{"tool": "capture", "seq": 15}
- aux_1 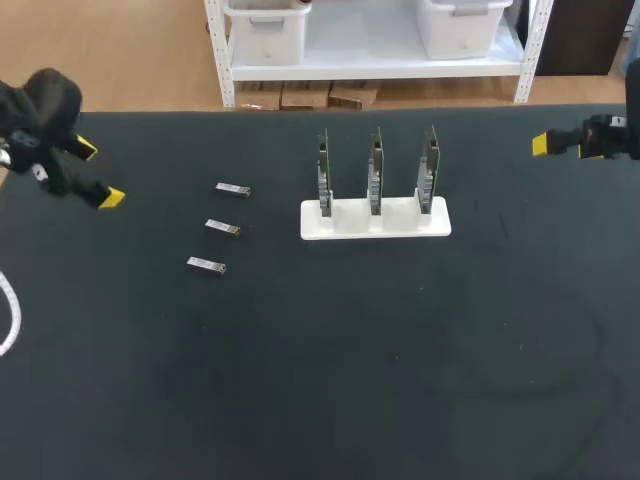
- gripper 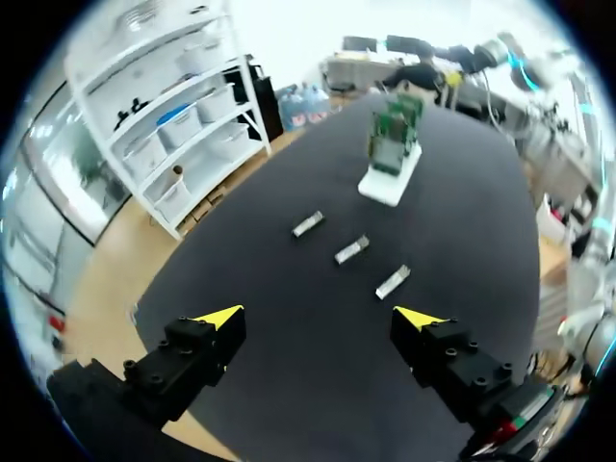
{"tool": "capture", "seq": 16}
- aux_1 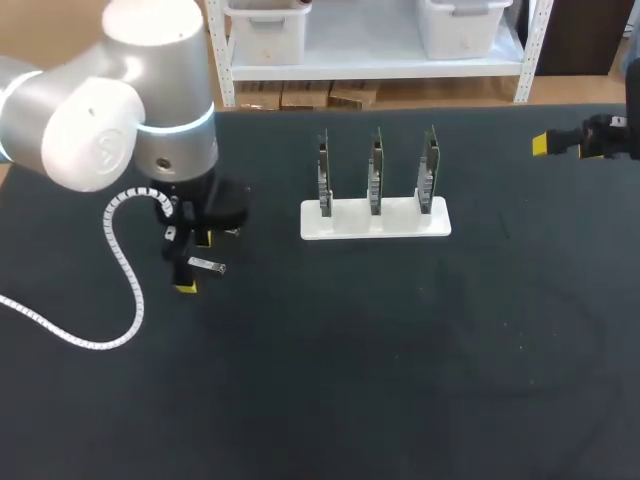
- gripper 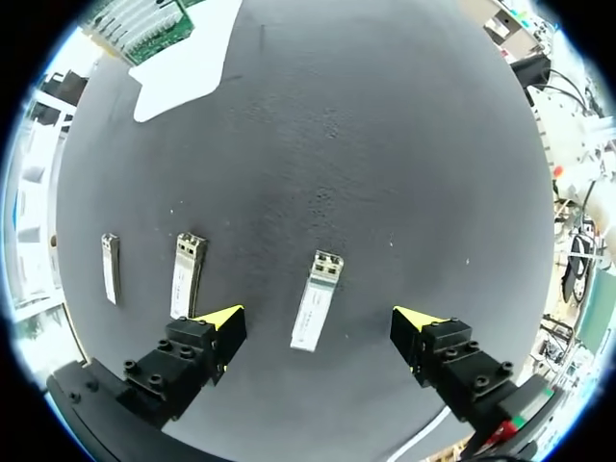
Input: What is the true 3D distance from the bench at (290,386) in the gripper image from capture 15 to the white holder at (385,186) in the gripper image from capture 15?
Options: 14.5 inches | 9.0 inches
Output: 14.5 inches
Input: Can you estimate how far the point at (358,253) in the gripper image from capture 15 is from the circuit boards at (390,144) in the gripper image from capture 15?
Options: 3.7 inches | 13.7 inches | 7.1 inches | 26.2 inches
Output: 7.1 inches
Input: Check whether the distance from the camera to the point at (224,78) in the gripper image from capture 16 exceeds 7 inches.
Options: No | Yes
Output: No
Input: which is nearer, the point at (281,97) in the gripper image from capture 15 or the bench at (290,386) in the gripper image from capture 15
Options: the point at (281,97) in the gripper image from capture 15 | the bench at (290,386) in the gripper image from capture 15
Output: the bench at (290,386) in the gripper image from capture 15
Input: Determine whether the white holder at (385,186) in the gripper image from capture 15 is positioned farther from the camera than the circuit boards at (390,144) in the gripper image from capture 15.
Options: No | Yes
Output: Yes
